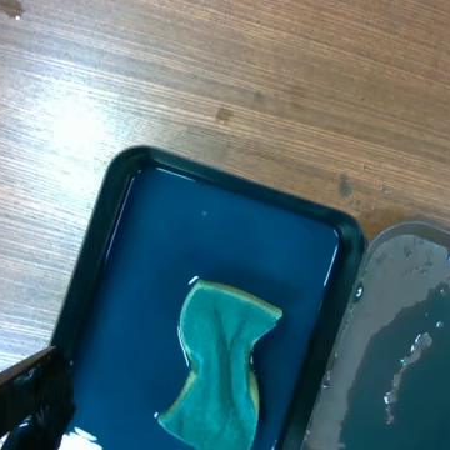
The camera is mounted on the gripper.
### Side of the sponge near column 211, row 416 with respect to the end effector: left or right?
Left.

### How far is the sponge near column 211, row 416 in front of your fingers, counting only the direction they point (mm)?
About 129mm.

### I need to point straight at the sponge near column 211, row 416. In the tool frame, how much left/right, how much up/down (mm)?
Left by 45mm, down by 178mm.

